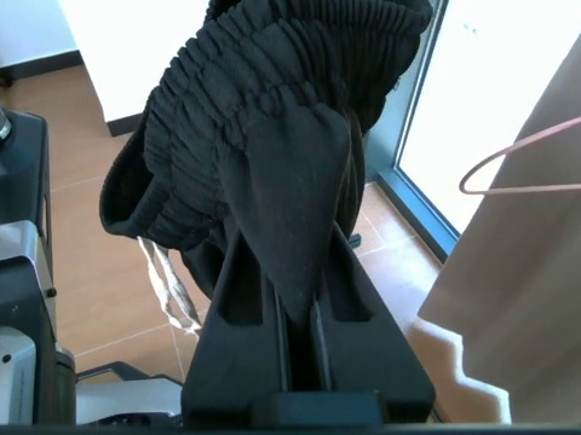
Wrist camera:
(1) What is the true 3D distance from the spot at pixel (x=59, y=214) to the spot at pixel (x=84, y=77)? In meters, please. Digits only.
Solution: 1.05
(2) Distance of the spot at pixel (x=10, y=67) from the lens? In meters, please. Digits only.
Solution: 2.05
(3) When you look at this picture and think about how far things are from the camera, which would you say is nearer, the spot at pixel (x=78, y=111) or the spot at pixel (x=518, y=21)?
Solution: spot at pixel (x=518, y=21)
(4) Please tell me the depth of the spot at pixel (x=84, y=77) as seen from the camera. In meters, please. Digits only.
Solution: 2.14
